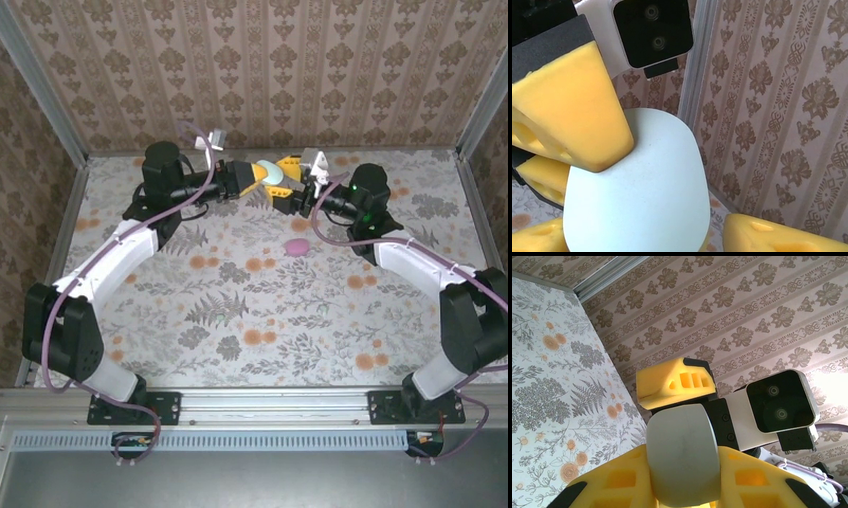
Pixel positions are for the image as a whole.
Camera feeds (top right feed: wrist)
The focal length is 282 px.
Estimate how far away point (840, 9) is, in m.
0.442
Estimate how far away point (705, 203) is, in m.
0.071
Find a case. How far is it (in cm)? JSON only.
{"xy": [640, 201], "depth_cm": 7.2}
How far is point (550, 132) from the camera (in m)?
0.078
